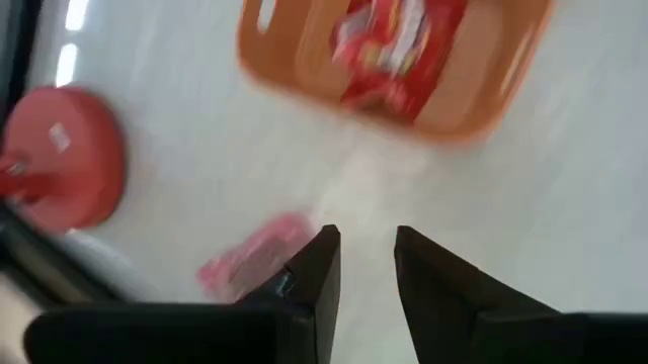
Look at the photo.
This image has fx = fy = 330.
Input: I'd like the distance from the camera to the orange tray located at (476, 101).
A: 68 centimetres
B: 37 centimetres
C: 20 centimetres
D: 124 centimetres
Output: C: 20 centimetres
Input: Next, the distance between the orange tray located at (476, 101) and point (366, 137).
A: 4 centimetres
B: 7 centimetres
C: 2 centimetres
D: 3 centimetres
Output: B: 7 centimetres
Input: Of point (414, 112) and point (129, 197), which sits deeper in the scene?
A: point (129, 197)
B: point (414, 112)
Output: A: point (129, 197)
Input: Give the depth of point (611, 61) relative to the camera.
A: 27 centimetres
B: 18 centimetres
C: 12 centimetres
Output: B: 18 centimetres
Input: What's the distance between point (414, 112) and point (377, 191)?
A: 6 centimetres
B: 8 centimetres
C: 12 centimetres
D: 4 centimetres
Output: A: 6 centimetres
